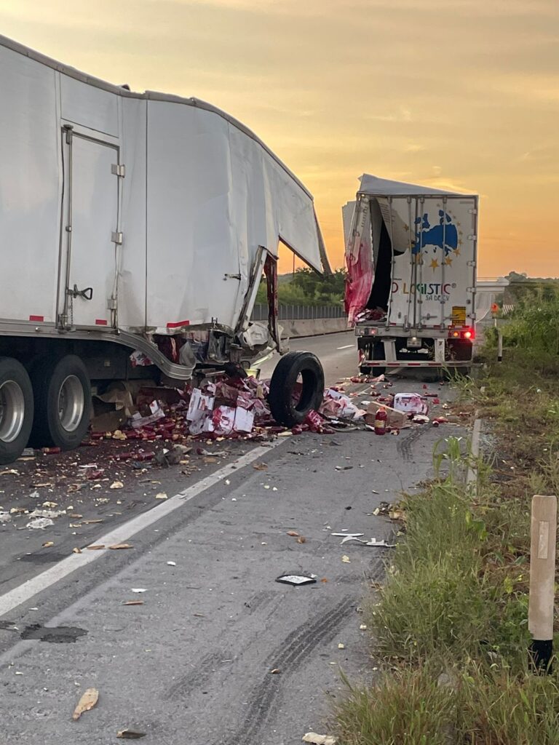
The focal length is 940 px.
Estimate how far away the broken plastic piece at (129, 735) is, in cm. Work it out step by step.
Edges: (117, 733), (146, 735)
Actual size ≈ 11.2 cm
Size in the image = √((146 − 117)² + (735 − 733)²) = 29 px
Distance from the camera = focal length × actual size / size in the image = 940 × 11.2 / 29 = 363.0 cm
